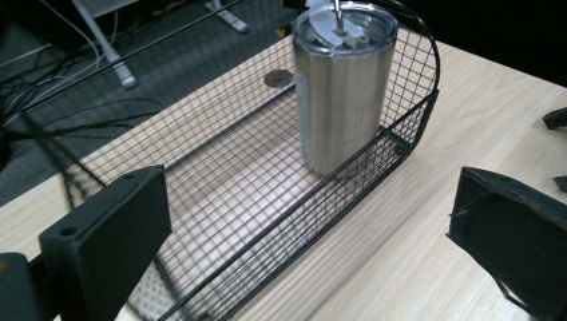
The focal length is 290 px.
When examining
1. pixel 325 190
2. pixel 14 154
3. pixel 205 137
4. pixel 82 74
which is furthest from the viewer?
pixel 82 74

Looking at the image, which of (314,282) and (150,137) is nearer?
(314,282)

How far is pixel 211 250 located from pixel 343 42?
246 mm

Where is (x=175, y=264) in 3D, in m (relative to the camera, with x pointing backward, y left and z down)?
(-0.309, 0.114, 0.112)

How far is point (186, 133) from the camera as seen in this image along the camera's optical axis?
43.7 cm

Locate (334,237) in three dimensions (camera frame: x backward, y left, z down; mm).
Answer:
(-311, -57, 83)

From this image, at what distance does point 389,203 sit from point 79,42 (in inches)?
85.21

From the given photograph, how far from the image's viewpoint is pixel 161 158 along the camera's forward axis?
0.412 metres

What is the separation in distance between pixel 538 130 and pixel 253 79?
0.408 metres

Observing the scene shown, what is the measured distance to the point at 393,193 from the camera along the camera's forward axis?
1.094ft

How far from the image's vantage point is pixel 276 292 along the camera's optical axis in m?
0.285

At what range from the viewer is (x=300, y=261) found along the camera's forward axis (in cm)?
30.0

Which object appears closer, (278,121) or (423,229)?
(423,229)

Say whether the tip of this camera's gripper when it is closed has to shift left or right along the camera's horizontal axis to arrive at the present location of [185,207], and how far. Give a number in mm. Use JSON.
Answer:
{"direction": "left", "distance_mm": 129}

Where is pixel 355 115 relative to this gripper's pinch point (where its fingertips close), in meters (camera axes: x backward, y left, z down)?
(-0.152, -0.056, -0.047)

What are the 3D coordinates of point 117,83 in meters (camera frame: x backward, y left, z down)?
(-1.627, 0.934, -0.432)

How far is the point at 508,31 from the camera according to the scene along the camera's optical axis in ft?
3.661

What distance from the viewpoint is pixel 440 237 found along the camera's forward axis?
298mm

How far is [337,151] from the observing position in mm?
302

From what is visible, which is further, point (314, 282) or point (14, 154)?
point (14, 154)

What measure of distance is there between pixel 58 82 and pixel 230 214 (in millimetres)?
1922

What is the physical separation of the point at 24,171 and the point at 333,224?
1.574 metres

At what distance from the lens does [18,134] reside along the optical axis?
1.459m

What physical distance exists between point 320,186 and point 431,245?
0.151m

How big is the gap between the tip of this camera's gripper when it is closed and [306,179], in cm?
24.5

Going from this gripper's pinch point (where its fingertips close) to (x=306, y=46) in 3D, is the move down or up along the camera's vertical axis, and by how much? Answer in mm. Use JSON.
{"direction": "up", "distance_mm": 97}

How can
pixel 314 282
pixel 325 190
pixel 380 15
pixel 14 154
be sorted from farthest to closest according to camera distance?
pixel 14 154, pixel 325 190, pixel 314 282, pixel 380 15
